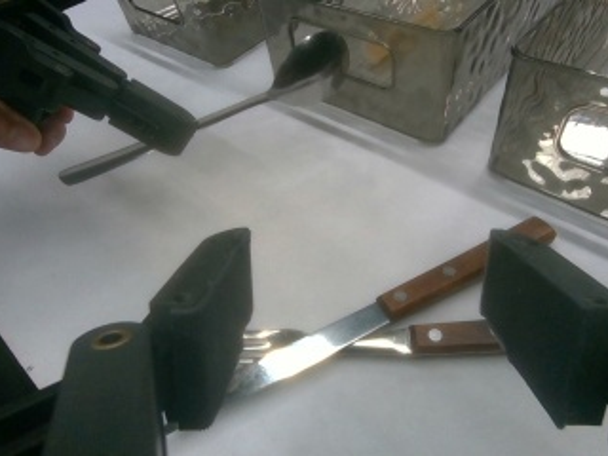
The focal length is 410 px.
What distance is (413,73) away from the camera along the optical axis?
0.767ft

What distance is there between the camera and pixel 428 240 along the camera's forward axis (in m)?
0.220

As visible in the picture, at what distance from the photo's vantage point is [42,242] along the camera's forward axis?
26.2cm

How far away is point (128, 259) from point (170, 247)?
2.4 centimetres

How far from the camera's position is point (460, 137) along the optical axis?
0.267 m

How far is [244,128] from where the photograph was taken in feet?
1.008

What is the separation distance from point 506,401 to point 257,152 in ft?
0.683

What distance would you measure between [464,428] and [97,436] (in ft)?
0.502

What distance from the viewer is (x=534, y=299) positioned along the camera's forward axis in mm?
78

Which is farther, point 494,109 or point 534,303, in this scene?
point 494,109

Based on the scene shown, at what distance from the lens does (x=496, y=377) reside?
170 millimetres

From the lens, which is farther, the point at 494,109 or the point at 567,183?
the point at 494,109

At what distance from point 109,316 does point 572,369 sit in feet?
0.699

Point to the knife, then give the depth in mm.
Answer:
(375, 323), 187 mm

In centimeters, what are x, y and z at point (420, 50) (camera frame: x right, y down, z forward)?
(6.4, -9.7, 22.1)

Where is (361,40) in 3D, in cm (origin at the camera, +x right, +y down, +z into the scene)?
(3.5, -11.2, 24.5)

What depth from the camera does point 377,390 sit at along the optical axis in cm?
17.5

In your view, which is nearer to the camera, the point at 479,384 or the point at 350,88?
the point at 479,384
